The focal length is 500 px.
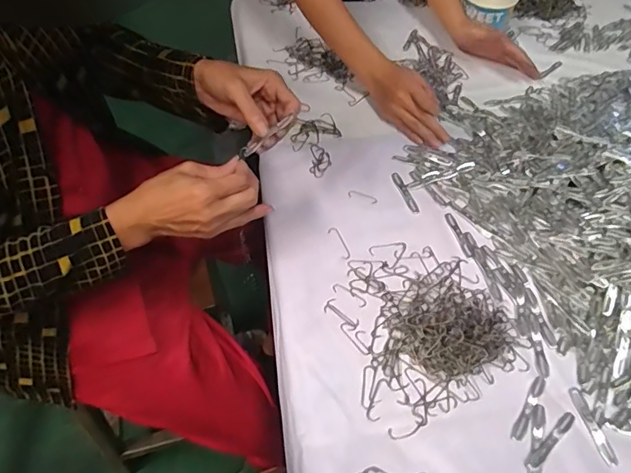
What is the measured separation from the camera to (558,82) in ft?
2.54

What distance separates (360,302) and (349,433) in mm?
136

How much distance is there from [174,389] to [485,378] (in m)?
0.37

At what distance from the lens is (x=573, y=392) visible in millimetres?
480

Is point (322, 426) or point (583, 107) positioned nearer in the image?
point (322, 426)

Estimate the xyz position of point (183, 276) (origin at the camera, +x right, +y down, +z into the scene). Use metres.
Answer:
(-0.177, 0.054, 0.674)

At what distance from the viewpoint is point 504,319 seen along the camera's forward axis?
20.55 inches

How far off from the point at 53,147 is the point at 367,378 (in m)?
0.40

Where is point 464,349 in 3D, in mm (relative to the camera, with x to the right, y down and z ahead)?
(143, 109, 478)

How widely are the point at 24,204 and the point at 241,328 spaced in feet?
2.88

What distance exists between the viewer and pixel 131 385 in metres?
0.62

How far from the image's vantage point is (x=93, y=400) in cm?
64.0

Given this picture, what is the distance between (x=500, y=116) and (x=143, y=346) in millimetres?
581

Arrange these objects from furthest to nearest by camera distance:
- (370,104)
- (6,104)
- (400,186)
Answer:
(370,104), (400,186), (6,104)

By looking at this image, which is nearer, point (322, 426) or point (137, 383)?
point (322, 426)

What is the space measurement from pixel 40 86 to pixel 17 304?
217 mm

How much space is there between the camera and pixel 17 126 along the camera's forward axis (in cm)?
47.4

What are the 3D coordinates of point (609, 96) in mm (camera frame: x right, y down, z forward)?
(442, -211, 727)

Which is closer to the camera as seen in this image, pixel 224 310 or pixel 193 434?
pixel 193 434

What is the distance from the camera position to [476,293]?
1.776ft

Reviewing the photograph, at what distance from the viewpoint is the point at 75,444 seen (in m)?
1.18

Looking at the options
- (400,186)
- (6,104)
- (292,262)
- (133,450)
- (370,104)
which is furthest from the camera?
(133,450)

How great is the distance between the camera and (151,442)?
3.518 feet
